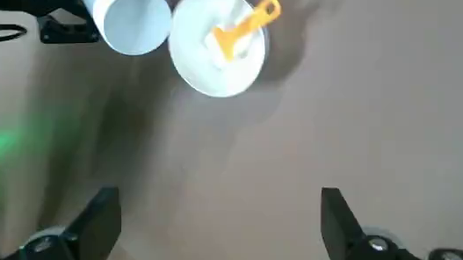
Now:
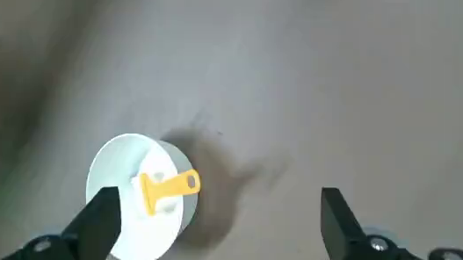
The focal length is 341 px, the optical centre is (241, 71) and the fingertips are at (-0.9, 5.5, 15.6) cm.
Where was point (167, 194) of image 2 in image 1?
[243, 35]
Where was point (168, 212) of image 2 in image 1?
[242, 57]
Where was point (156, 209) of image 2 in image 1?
[233, 54]
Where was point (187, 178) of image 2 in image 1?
[265, 7]
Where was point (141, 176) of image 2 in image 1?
[214, 31]
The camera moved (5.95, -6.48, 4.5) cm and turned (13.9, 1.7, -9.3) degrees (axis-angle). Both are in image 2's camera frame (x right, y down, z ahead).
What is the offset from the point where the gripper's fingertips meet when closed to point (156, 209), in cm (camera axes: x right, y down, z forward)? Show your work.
Match in image 1: (233, 54)
Lens distortion: small
With the camera's turn undone = (233, 54) rotated by (-13.9, -1.7, 9.3) degrees = (219, 135)
Shift in y = 135 - 209 = -74 px
Pixels from centre = 135 - 71 = 64 px
Depth = (focal length * move down - pixels from centre * move ahead) / shift = (341 * (-6.48) - 64 * 4.5) / (-74) = (-2209.68 - 288) / (-74) = -2497.68 / (-74) = 33.8 cm
Right of the camera = (x - centre x) * depth / focal length = (156 - 241) * 33.8 / 341 = -8.4 cm
Down from the camera = (y - centre y) * depth / focal length = (209 - 71) * 33.8 / 341 = 13.7 cm
Offset = (right, down, depth) - fingertips = (-8.4, 13.7, 33.8) - (-0.9, 5.5, 15.6) = (-7.5, 8.2, 18.2) cm
Would the fingertips close on that exact spot? no
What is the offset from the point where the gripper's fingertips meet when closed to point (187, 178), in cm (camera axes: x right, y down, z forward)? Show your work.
Match in image 1: (265, 7)
Lens distortion: small
With the camera's turn undone = (265, 7) rotated by (-13.9, -1.7, 9.3) degrees = (258, 94)
Shift in y = 94 - 178 = -84 px
Pixels from centre = 94 - 71 = 23 px
Depth = (focal length * move down - pixels from centre * move ahead) / shift = (341 * (-6.48) - 23 * 4.5) / (-84) = (-2209.68 - 103.5) / (-84) = -2313.18 / (-84) = 27.5 cm
Right of the camera = (x - centre x) * depth / focal length = (187 - 241) * 27.5 / 341 = -4.4 cm
Down from the camera = (y - centre y) * depth / focal length = (178 - 71) * 27.5 / 341 = 8.6 cm
Offset = (right, down, depth) - fingertips = (-4.4, 8.6, 27.5) - (-0.9, 5.5, 15.6) = (-3.5, 3.1, 11.9) cm
Would the fingertips close on that exact spot? no
